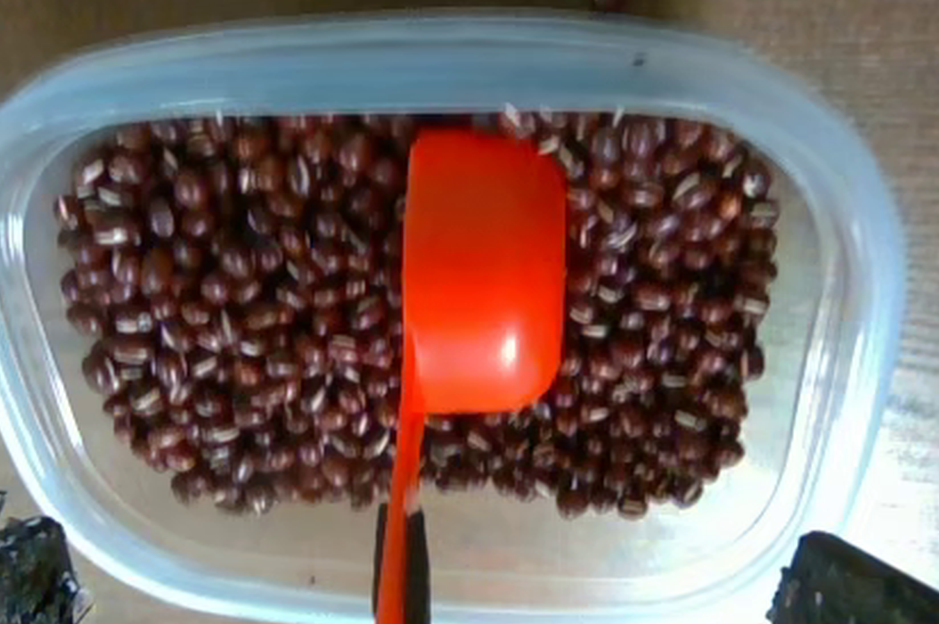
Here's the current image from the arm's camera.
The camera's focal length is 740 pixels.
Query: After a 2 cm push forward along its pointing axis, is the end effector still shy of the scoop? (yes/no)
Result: Yes
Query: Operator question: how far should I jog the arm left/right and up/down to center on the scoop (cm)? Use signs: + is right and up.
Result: 0.8, 3.3
